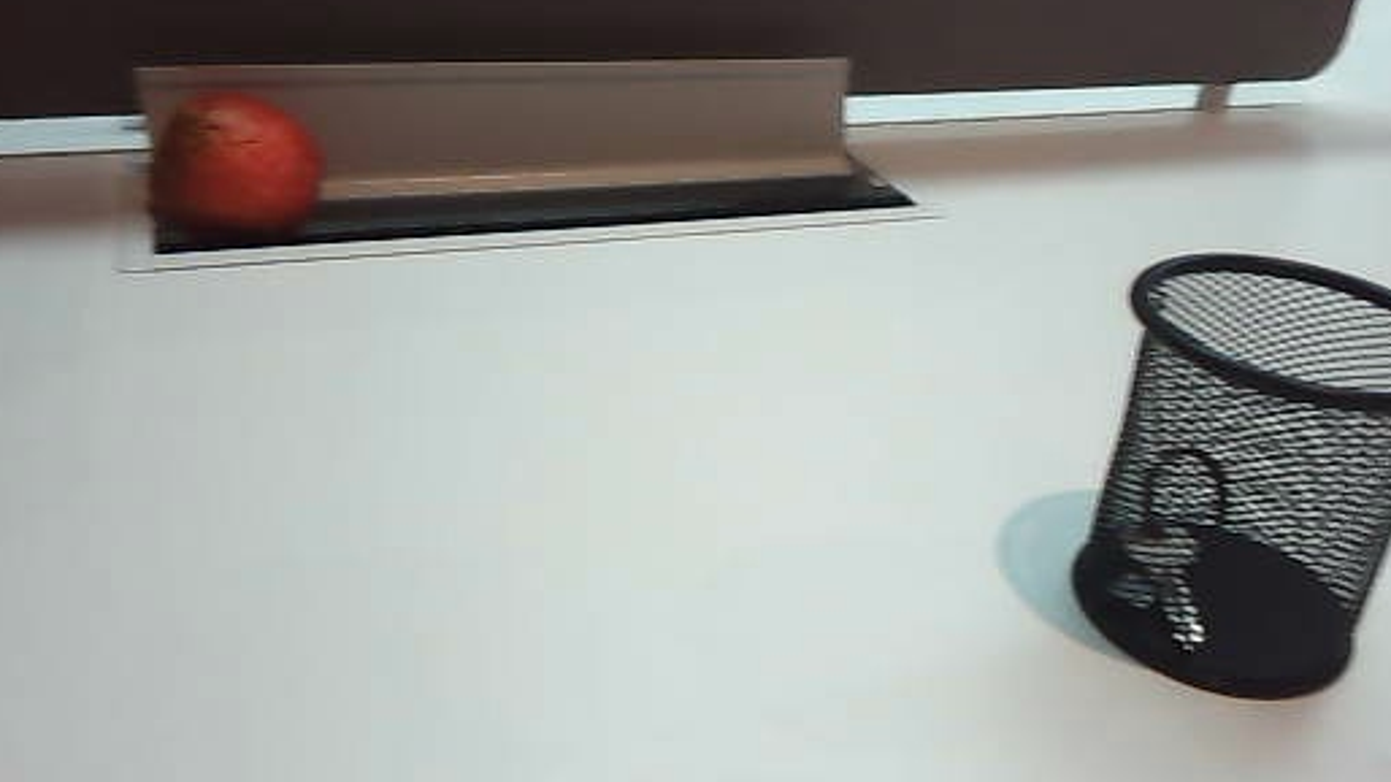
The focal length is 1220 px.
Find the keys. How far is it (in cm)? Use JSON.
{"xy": [1170, 564], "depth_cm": 34.3}
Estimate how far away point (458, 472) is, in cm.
41.0
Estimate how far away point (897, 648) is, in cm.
35.0
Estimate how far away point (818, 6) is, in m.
0.72
